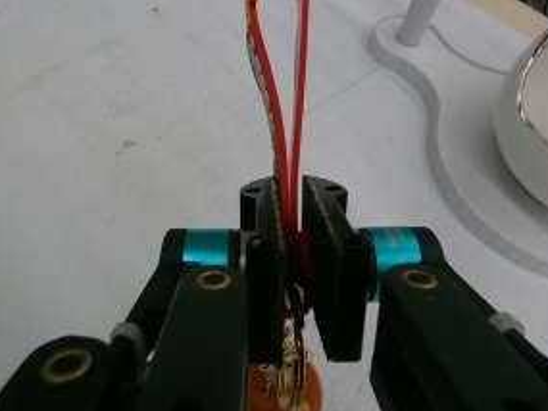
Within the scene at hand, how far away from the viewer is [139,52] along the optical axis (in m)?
0.321

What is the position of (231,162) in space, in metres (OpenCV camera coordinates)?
(-0.029, -0.029, 0.280)

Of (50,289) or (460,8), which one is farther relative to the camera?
(460,8)

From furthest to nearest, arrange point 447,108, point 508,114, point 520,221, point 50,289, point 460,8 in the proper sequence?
point 460,8 → point 447,108 → point 520,221 → point 508,114 → point 50,289

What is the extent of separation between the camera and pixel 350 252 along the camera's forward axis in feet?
0.259

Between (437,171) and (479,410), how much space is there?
0.264 m

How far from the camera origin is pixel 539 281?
26.7cm

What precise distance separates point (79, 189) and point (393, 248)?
22.6 centimetres

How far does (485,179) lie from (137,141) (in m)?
0.234

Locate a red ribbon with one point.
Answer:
(275, 83)

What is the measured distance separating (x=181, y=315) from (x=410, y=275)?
0.039 metres

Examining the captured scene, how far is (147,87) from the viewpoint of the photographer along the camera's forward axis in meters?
0.304

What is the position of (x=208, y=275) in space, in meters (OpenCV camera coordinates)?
(-0.011, 0.012, 0.071)

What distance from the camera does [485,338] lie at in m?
0.059

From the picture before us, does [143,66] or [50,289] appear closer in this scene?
[50,289]

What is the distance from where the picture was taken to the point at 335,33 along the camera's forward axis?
357 millimetres

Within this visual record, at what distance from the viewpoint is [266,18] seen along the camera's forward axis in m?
0.356

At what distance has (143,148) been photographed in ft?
0.909
